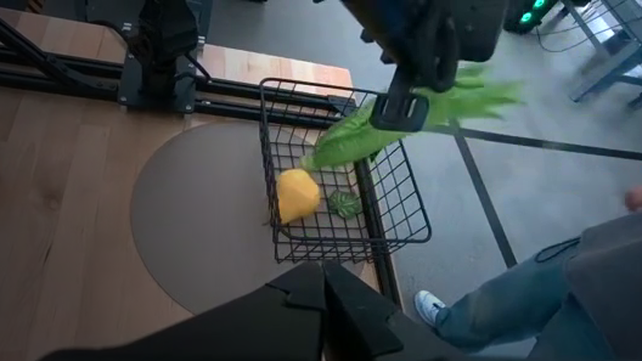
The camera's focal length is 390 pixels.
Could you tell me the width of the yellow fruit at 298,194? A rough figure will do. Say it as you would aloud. Six centimetres
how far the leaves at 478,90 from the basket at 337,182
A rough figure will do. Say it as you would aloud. Thirty-two centimetres
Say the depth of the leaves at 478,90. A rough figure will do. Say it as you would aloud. Forty-one centimetres
